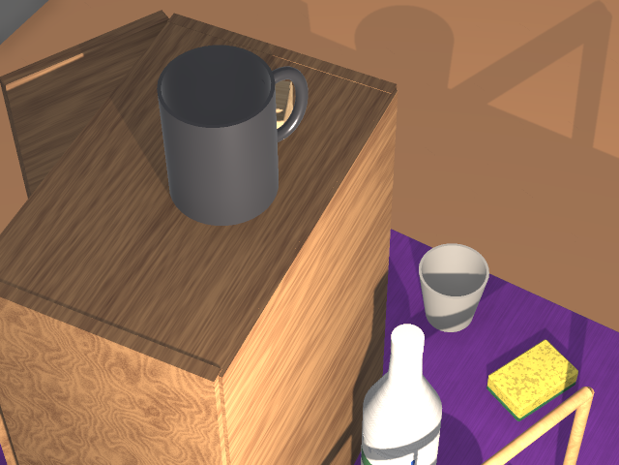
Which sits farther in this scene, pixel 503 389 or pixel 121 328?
pixel 503 389

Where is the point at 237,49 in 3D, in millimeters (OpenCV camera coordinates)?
(-55, -138, 1091)

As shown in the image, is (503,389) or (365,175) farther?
(503,389)

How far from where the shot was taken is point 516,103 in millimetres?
2754

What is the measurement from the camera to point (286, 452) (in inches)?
50.08

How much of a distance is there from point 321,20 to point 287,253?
185.9 centimetres

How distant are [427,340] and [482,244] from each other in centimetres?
89.2

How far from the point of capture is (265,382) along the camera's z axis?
1137mm

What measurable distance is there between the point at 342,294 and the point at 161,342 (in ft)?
0.86

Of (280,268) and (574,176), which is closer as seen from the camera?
(280,268)

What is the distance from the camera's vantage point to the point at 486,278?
1.62 m

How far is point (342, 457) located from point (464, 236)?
3.609ft

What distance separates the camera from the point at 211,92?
3.699ft

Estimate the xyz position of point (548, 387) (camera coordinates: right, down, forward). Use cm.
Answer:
(26.4, 17.0, 158.7)

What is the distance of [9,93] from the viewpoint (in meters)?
1.23

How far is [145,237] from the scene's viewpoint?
111.5cm

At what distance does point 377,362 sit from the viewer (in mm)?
1498
